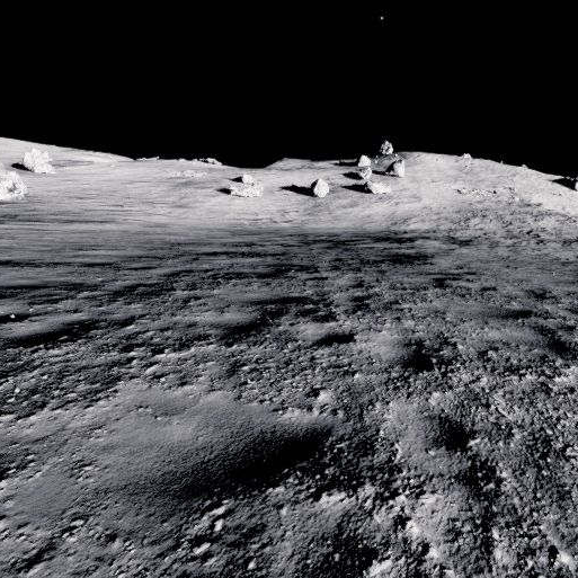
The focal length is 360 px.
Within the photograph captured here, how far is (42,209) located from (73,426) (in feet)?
93.7

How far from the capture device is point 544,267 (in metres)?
13.0

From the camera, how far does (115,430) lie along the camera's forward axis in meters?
2.51

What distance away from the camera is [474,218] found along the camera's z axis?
35.3 m

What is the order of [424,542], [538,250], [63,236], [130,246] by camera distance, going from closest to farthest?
[424,542]
[130,246]
[63,236]
[538,250]

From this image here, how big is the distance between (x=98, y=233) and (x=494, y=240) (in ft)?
78.7

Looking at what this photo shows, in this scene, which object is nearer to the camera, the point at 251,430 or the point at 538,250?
the point at 251,430

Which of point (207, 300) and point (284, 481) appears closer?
point (284, 481)

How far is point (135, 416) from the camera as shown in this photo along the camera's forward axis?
269cm

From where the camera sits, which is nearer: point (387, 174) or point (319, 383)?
point (319, 383)

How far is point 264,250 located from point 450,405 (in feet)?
36.5

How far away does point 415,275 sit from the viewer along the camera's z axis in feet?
32.2

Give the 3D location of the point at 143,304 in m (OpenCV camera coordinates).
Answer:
(-2.20, 0.23, 5.55)

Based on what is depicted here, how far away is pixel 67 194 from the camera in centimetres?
3269

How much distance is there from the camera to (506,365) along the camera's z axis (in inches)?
157

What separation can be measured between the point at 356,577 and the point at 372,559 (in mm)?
124

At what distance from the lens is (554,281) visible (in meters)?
10.2

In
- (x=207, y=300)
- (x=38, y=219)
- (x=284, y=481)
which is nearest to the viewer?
(x=284, y=481)

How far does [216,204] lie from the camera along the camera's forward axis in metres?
37.2

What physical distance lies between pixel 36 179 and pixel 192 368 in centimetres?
4323

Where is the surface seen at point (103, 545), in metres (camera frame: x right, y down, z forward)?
(-0.84, 1.16, 1.69)

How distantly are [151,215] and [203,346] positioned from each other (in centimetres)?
2835

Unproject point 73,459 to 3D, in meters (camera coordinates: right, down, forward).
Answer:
(-1.28, 1.01, 2.22)
